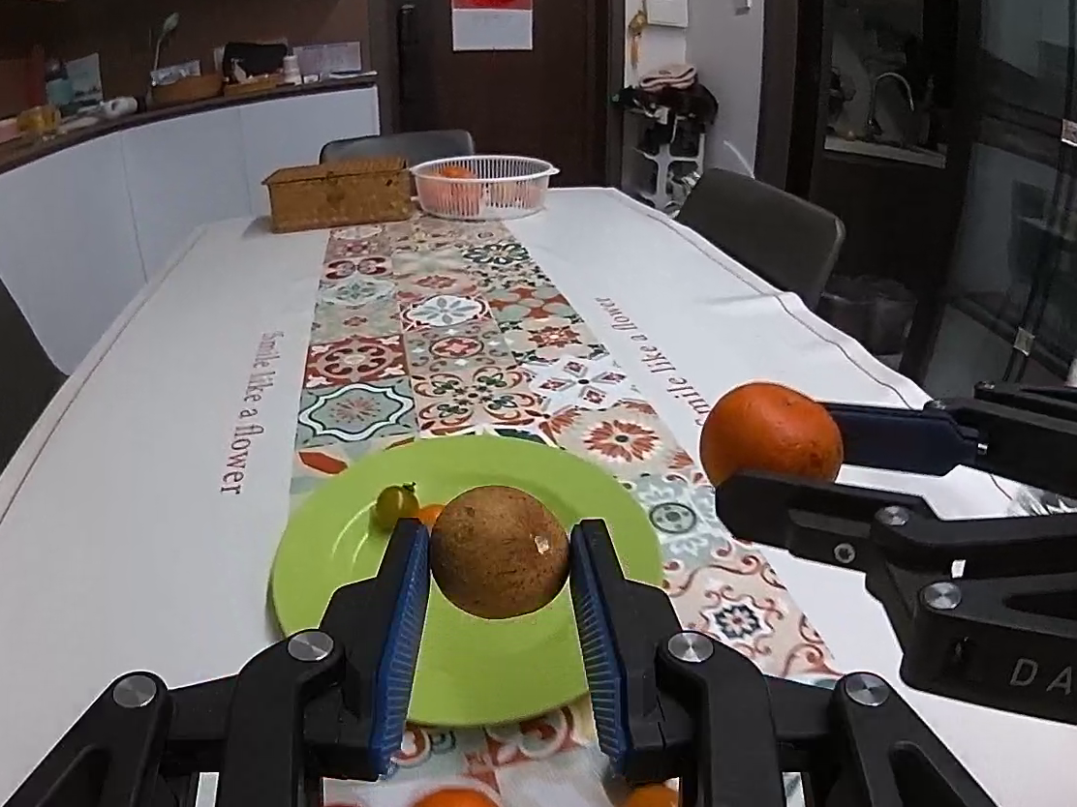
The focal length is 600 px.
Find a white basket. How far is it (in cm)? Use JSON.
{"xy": [507, 188], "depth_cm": 94.2}
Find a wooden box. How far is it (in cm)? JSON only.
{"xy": [314, 196], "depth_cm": 95.1}
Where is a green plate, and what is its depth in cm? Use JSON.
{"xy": [481, 672], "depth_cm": 26.3}
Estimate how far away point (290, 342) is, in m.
0.59
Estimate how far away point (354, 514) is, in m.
0.35
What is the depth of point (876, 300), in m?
1.95
